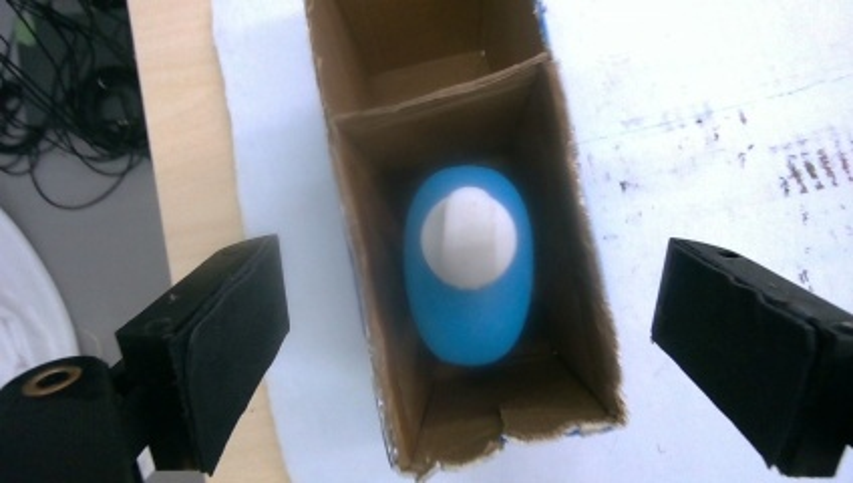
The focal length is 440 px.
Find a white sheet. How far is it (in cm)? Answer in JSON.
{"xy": [709, 83], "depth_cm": 33.3}
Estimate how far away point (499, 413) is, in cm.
20.3
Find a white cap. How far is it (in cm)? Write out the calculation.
Position in the image: (469, 236)
Opposite edges: (435, 206), (501, 273)
Size in the image = sqrt((501 - 435)^2 + (273 - 206)^2) = 94 px
Actual size: about 3.2 cm
Distance = focal length * actual size / size in the image = 440 * 3.2 / 94 = 15.0 cm
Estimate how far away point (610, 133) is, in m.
0.337
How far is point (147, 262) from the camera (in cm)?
107.4
